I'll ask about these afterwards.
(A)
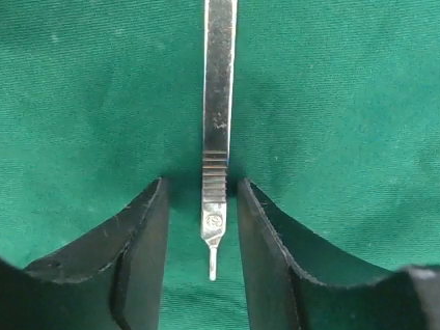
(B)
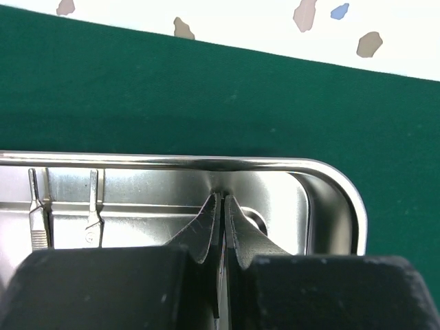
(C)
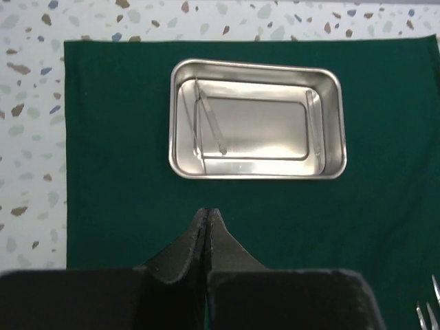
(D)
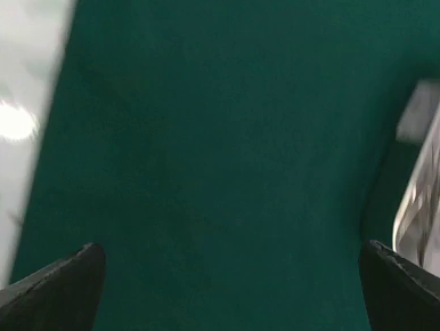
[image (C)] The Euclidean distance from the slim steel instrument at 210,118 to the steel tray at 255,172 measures 0.103 metres.
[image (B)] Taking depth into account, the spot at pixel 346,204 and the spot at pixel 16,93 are 0.182 metres apart.
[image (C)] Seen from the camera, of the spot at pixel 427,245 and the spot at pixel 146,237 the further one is the spot at pixel 427,245.
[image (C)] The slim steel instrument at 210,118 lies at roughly 0.391 metres from the camera.
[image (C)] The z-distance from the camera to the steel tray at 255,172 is 0.387 metres.
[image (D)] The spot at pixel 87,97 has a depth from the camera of 0.250 metres.
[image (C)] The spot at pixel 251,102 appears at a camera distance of 0.406 metres.
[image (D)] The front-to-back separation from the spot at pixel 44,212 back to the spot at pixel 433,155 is 0.083 metres.
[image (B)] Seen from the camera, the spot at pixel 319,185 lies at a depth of 0.142 metres.
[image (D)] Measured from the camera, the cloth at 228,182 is 0.276 metres away.
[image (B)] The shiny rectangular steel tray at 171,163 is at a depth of 0.137 metres.
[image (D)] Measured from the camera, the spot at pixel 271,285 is 0.286 metres away.
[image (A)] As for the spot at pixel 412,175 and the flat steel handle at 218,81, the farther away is the spot at pixel 412,175.
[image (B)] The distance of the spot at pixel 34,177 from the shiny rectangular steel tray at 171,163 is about 0.079 metres.
